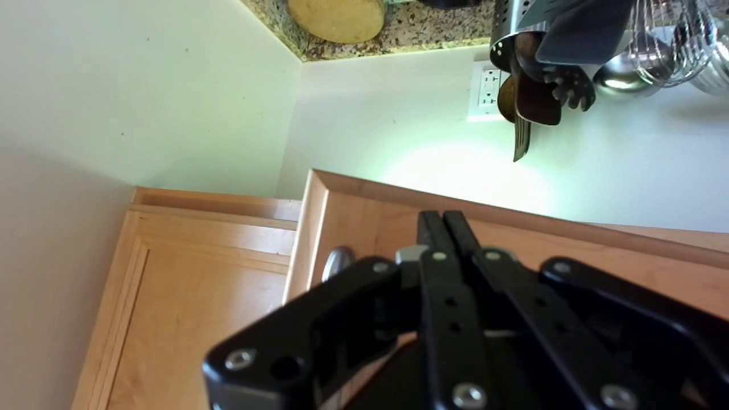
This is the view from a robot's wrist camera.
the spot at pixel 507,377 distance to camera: 8.3 cm
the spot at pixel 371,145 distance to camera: 80.9 cm
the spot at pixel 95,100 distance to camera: 53.9 cm
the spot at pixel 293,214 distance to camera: 45.9 cm
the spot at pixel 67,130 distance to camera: 51.0 cm
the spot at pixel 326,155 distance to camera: 84.7 cm
